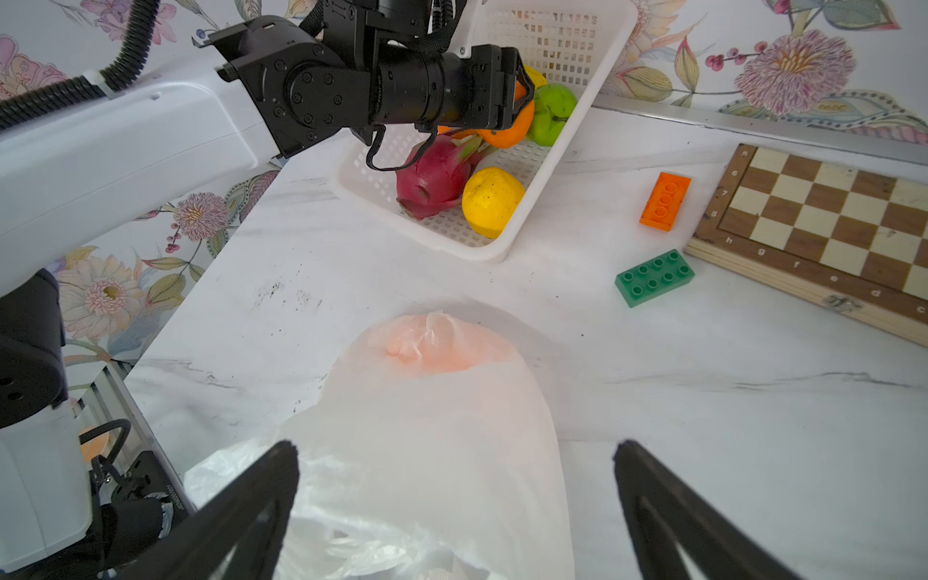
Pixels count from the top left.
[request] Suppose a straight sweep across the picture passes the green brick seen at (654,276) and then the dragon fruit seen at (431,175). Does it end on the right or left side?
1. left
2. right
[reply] 1
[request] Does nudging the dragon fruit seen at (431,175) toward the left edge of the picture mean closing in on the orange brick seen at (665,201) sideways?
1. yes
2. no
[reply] 2
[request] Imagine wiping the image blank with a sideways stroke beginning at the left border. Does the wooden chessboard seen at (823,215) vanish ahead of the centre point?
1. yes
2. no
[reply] 2
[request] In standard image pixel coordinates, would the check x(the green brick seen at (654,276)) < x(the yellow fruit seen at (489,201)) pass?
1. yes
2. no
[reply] 2
